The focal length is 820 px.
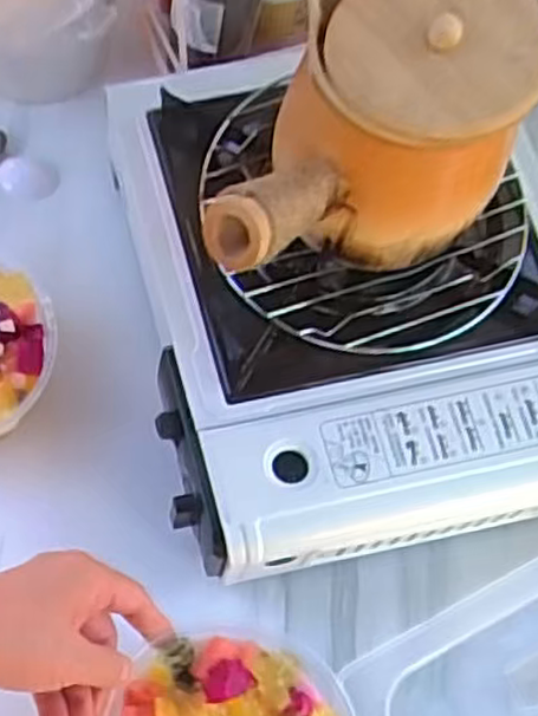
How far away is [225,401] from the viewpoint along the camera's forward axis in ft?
1.608

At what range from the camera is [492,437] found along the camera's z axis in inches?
19.74

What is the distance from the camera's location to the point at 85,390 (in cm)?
62.1

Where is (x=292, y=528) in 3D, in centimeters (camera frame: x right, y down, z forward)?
(1.3, 9.7, 45.9)

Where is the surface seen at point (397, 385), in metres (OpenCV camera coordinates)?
(0.074, 0.020, 0.510)

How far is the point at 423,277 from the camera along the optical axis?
52.7 cm

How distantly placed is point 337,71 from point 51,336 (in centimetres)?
22.2

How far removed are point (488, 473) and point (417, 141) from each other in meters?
0.186

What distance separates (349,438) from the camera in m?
0.485

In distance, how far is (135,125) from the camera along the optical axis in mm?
560

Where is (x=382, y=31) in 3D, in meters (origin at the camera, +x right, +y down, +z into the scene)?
(0.049, -0.146, 0.441)

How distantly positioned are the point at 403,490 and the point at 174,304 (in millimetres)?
176

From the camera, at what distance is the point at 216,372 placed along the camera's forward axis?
0.499 metres

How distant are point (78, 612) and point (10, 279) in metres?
0.242

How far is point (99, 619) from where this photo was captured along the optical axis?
1.368ft

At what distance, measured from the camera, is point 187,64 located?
0.637 m

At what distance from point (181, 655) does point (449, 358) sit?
23.7cm

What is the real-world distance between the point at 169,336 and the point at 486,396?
190mm
